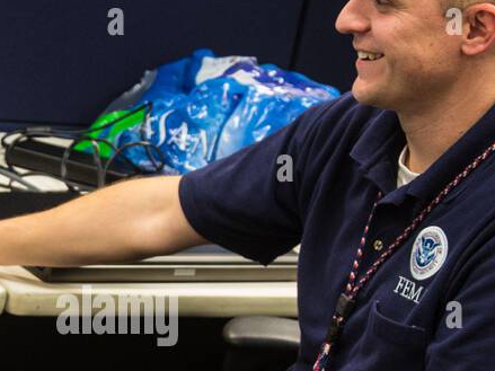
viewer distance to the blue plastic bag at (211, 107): 9.9 ft
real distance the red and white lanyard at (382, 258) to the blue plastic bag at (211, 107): 2.3 ft
